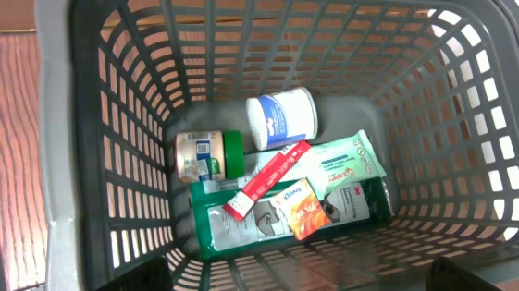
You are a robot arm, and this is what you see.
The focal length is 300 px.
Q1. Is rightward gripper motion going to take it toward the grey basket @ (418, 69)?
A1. yes

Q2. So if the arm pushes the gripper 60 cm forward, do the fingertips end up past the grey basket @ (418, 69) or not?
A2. yes

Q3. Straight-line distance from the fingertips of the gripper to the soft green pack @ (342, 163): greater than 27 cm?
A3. yes

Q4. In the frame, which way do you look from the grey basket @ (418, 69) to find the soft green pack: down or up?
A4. down

